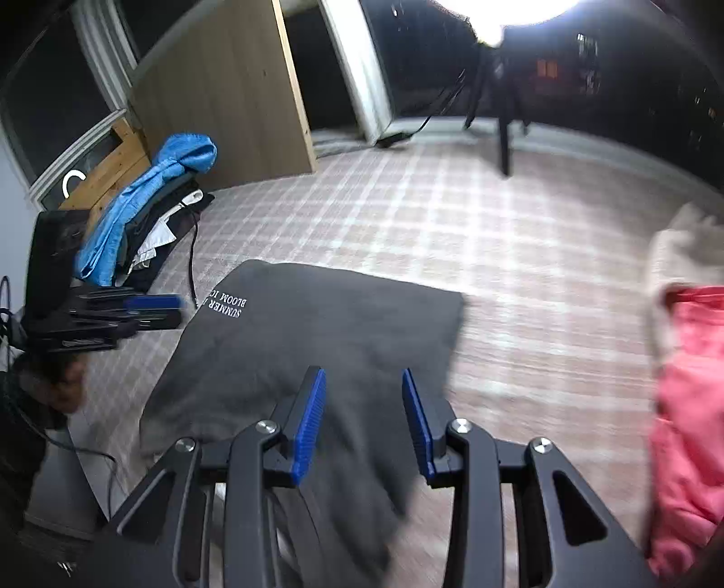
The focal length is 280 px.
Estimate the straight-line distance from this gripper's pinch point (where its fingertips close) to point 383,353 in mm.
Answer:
28

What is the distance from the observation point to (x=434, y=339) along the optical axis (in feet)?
0.501

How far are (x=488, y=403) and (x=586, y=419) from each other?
0.060 m

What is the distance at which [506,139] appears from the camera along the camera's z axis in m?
0.265

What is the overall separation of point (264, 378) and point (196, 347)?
0.083 meters

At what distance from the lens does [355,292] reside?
0.183 metres

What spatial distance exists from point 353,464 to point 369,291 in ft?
0.348

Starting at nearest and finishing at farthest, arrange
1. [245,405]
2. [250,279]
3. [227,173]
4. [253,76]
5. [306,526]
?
[306,526] → [245,405] → [250,279] → [253,76] → [227,173]

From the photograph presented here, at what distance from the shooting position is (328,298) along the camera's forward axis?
0.185 metres

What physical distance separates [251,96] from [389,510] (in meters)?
0.545

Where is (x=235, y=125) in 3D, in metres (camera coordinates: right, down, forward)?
(-0.229, -0.318, 0.399)

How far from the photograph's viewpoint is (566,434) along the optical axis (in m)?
0.101

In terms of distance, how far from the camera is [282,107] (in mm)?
363

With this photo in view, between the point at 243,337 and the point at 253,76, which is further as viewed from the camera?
the point at 253,76

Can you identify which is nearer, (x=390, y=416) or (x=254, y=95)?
(x=390, y=416)

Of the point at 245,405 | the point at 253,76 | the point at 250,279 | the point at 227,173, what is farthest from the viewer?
the point at 227,173

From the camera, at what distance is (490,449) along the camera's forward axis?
6.2 cm

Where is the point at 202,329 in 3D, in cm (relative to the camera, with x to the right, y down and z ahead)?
(-13.3, 2.5, 20.5)

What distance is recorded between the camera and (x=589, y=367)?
0.379ft

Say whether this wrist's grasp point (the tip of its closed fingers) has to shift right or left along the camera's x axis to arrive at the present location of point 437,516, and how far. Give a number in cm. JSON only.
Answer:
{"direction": "right", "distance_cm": 3.5}

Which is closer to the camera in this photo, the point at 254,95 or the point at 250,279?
the point at 250,279

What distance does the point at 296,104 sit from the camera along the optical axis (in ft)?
1.177

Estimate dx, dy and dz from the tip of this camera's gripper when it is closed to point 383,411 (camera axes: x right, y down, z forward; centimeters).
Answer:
(1.1, 2.1, 0.5)

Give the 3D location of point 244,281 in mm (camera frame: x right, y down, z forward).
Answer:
(-99, -16, 223)

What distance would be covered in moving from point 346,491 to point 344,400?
4.9 cm

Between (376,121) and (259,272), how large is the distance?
377mm

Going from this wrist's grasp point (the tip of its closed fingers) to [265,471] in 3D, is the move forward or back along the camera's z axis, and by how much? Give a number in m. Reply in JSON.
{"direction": "back", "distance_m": 0.070}
